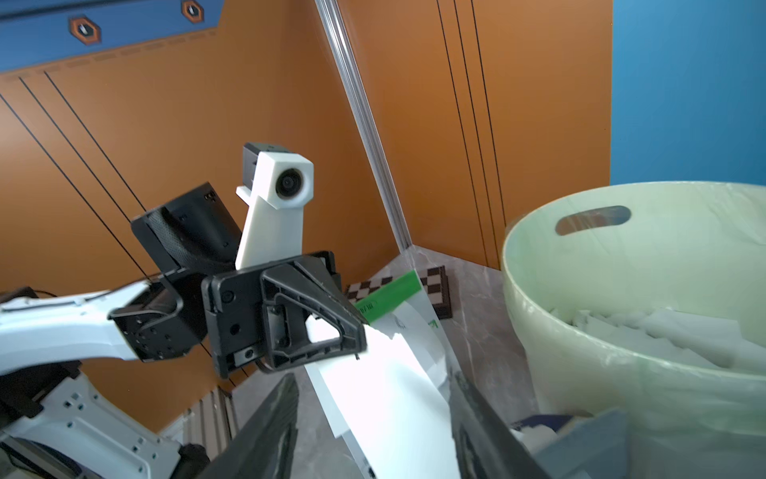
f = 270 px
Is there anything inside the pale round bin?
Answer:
Yes, there are white pieces in it.
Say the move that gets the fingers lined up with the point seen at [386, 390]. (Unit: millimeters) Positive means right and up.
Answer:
(5, -47)
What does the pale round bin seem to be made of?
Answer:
Plastic.
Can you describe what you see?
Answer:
A white and black robot arm with a camera on it is reaching over white sheets on a grey surface, next to a large pale round bin, with orange and blue panels behind.
